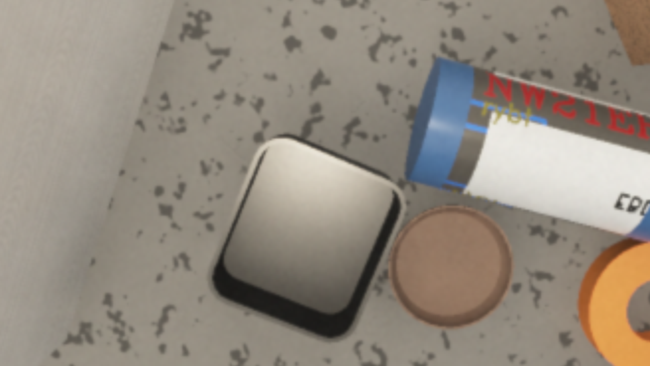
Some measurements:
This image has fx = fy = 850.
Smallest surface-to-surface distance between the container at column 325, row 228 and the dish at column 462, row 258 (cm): 0.5 cm
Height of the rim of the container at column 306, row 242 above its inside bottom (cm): 4.3 cm
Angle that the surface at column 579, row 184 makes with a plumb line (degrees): 69 degrees
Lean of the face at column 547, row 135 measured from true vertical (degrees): 76 degrees
